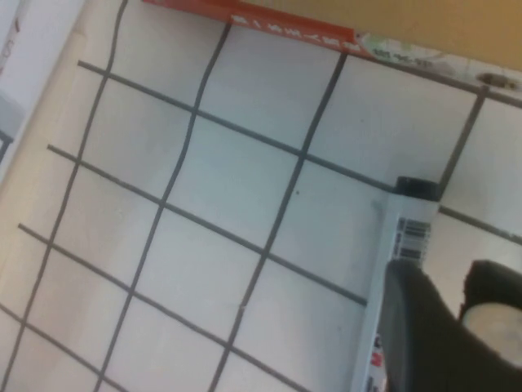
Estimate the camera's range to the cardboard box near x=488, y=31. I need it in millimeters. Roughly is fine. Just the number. 141
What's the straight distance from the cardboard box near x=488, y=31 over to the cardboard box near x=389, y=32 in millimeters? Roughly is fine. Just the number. 27
